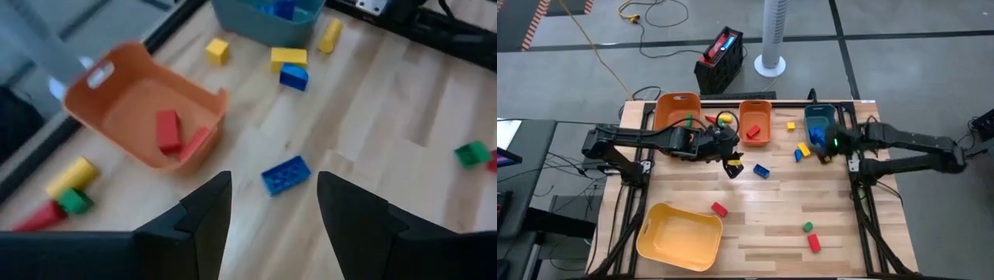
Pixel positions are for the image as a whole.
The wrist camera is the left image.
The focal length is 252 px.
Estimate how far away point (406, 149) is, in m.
0.393
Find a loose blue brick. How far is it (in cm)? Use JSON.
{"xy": [286, 175], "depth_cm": 35.7}
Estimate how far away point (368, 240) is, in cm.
6.8
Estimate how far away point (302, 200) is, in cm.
36.0
